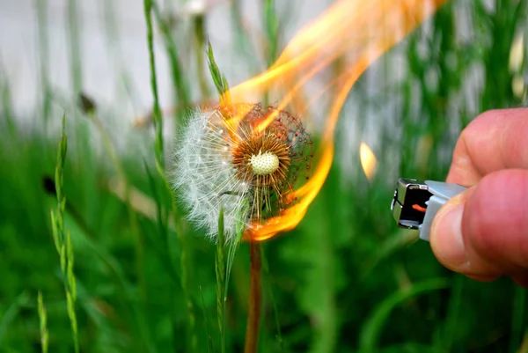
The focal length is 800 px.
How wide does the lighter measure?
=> Something like 20 millimetres.
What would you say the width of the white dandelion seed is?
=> About 40 millimetres.
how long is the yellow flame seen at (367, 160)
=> I make the yellow flame seen at (367, 160) about 12 millimetres.
